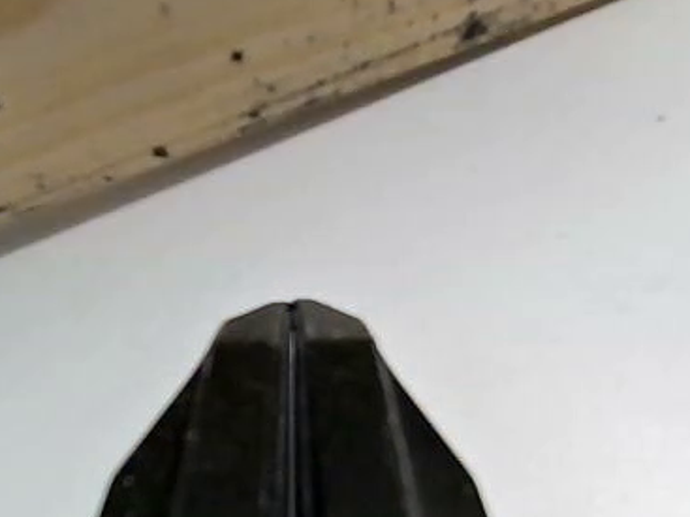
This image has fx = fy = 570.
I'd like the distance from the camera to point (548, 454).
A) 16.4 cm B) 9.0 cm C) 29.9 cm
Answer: B
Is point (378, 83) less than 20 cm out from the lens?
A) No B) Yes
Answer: B
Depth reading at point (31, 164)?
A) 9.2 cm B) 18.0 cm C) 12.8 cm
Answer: C
